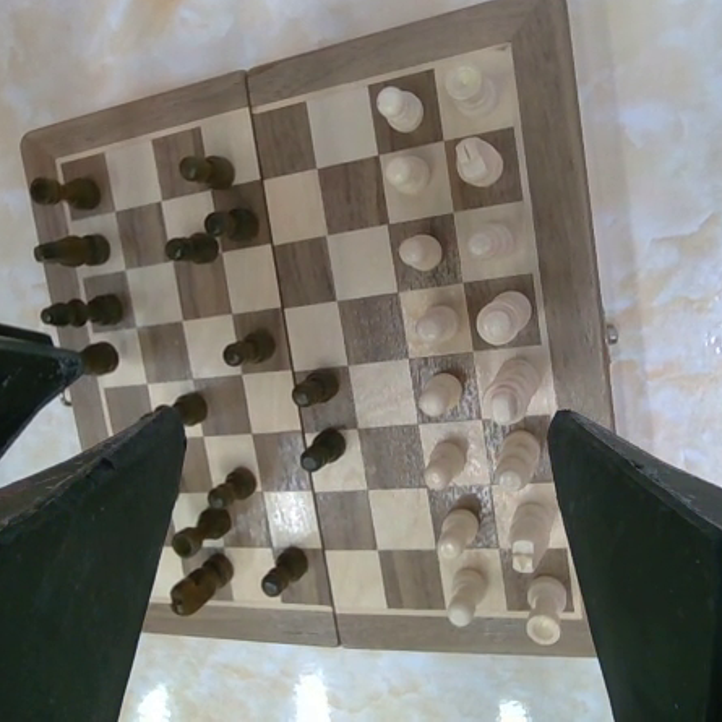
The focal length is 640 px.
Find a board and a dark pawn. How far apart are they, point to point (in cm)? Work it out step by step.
Board: at (323, 279), depth ≈ 29.8 cm
Dark pawn: at (291, 567), depth ≈ 31.5 cm
Difference in the image plane ≈ 14.2 cm
Depth difference = 31.5 − 29.8 = 1.7 cm
Distance = √(difference in the image plane² + depth difference²) = √(14.2² + 1.7²) = 14.3 cm
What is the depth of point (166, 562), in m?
0.355
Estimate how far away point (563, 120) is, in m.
0.257
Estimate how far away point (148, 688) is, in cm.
40.6
